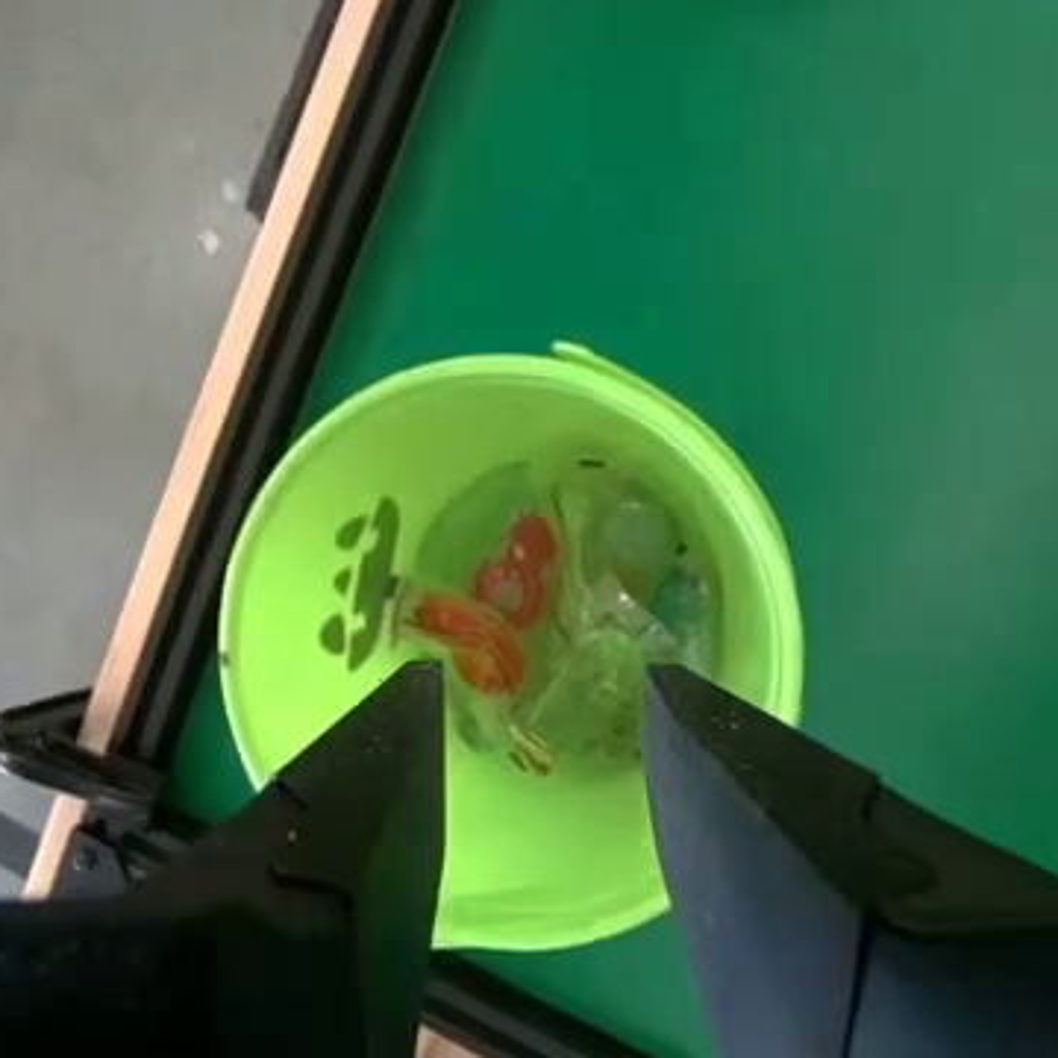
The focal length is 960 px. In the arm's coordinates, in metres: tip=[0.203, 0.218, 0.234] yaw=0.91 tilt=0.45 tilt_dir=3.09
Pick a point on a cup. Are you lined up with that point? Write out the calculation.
Cup: pixel (295, 530)
Going straight down, the gripper lands at: (669, 606)
Gap right in the image ≈ -0.097 m
Gap up in the image ≈ 0.024 m
Image right, in the arm's axes = (cos(yaw), sin(yaw)) = (cos(0.91), sin(0.91)) = (0.614, 0.790)
Image up, in the arm's axes = (-sin(yaw), cos(yaw)) = (-0.790, 0.614)
Move = gap right × image right + gap up × image up = -0.097 × (0.614, 0.790) + 0.024 × (-0.790, 0.614) = (-0.079, -0.062) m
Goal = tip + move = (0.203, 0.218) + (-0.079, -0.062) = (0.124, 0.156) m
Distance to move = √((-0.079)² + (-0.062)²) = 0.100 m
Lined up (within 0.02 m)? 0.100 ≥ 0.02, so no
